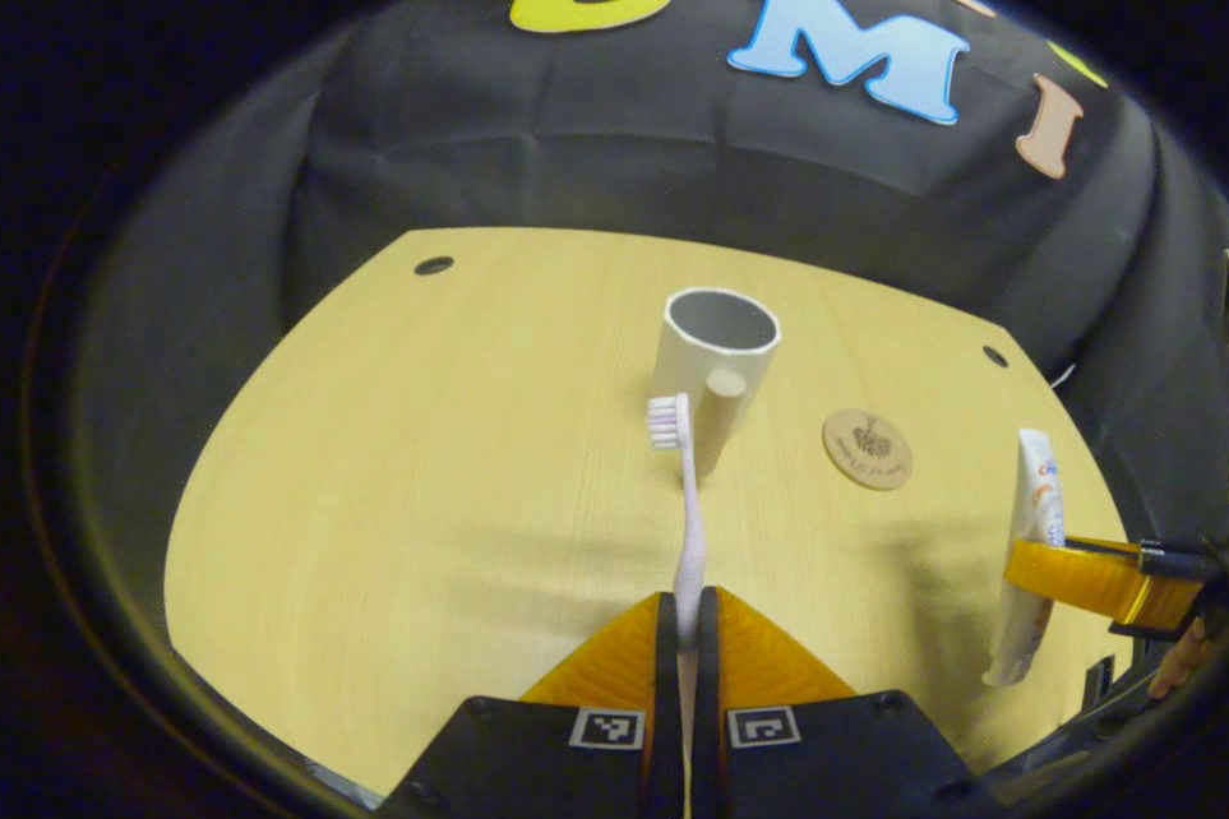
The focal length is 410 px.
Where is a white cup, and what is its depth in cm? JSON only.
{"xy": [722, 333], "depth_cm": 29.5}
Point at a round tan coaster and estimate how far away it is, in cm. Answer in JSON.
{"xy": [871, 452], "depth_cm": 32.1}
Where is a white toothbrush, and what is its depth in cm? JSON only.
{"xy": [689, 592], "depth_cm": 12.9}
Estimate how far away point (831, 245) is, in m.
0.582
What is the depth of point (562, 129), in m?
0.441
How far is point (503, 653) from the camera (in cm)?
17.9
